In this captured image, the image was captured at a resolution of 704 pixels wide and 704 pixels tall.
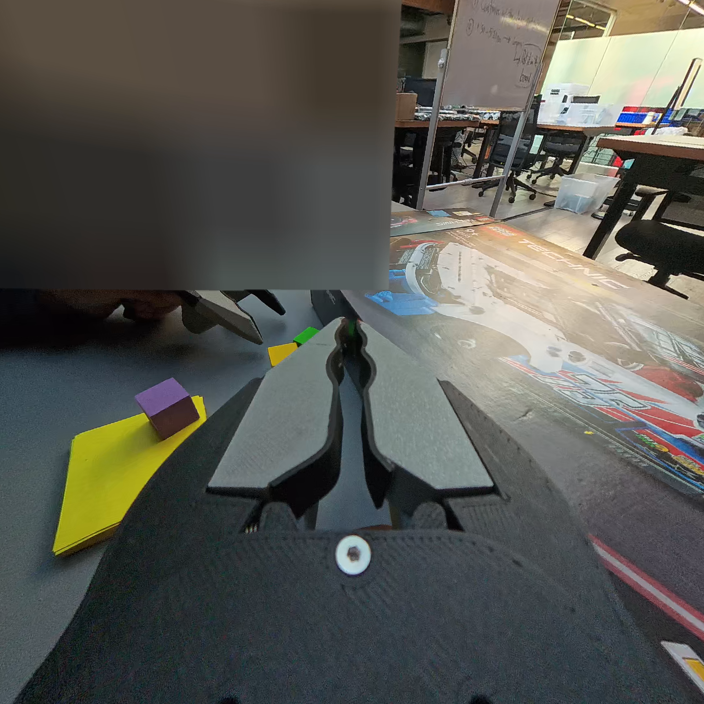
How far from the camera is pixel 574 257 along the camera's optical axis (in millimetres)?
301

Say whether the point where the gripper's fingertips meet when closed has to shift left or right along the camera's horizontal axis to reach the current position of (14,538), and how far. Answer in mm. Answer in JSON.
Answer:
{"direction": "left", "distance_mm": 182}

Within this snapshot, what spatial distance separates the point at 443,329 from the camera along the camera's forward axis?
20.5 centimetres

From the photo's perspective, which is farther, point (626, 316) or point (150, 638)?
point (626, 316)

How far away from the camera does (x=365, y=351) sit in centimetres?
10.9

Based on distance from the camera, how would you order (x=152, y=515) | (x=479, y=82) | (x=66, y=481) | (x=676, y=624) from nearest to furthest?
(x=152, y=515) < (x=676, y=624) < (x=66, y=481) < (x=479, y=82)

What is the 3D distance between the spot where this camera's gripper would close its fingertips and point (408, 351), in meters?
0.05

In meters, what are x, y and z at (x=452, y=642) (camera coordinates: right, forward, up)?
(0.014, 0.041, -0.040)

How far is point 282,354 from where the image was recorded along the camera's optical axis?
247 millimetres

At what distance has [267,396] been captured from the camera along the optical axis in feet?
0.29

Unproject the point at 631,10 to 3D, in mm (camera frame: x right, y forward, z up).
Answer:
(4585, 4837, 5588)

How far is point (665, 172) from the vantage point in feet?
3.67

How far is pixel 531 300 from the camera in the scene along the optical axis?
24.0cm

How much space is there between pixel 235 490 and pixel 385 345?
2.76 inches

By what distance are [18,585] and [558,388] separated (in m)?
0.29

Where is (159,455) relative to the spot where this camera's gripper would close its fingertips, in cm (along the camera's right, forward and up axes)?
(-12.3, 3.7, -8.0)

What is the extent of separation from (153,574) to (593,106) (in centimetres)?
477.9

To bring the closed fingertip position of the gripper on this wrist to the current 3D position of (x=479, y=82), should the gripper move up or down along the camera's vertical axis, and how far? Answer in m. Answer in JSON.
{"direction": "up", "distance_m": 1.597}

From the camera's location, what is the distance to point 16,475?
0.610 ft

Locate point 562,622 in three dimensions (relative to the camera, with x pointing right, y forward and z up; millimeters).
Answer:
(30, 43, -39)

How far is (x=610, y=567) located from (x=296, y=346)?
0.726 ft

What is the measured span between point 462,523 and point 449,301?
0.20m

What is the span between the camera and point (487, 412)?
5.89 inches

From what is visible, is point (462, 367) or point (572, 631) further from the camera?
point (462, 367)

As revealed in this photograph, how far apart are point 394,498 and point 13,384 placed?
0.33 meters

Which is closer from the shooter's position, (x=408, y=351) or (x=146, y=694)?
(x=146, y=694)

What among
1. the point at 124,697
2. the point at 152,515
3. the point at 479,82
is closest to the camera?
the point at 124,697
